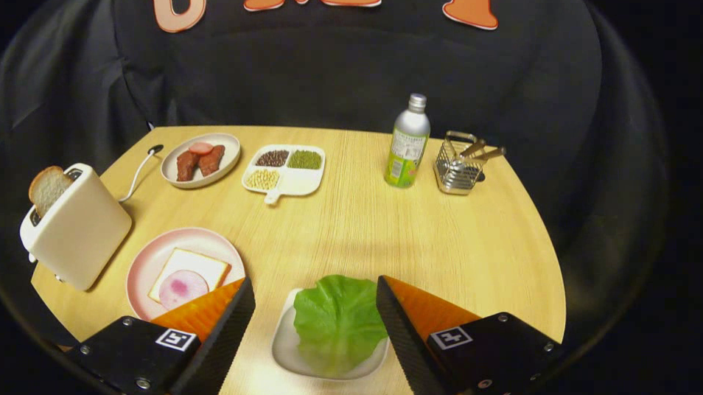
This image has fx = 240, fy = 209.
How far does the spot at column 364, row 143 lie from the point of view of this shot (cm)? Just the number.
=> 59.1
Which has the larger distance to the camera, the spot at column 373, row 268 or the spot at column 435, row 111?
=> spot at column 435, row 111
what's the real distance the spot at column 298, row 115 to the spot at column 407, row 231
[cm] Just the number.
=> 54.7
I'd like the distance from the camera to the spot at column 488, row 241. [cm] Just the number.
=> 37.0
Could you tell me how far apart the spot at column 435, row 111 and the spot at column 364, row 143 really are (cm)? Just the number.
=> 22.9
What's the length of the vector from the spot at column 373, row 268 to the spot at column 191, row 34 (cm)? Just the number.
=> 92.6
Which is the far one, the spot at column 407, row 231 or the spot at column 191, row 34?
=> spot at column 191, row 34
Say the depth of the spot at column 298, row 115. [cm] Just the number.
=> 70.7
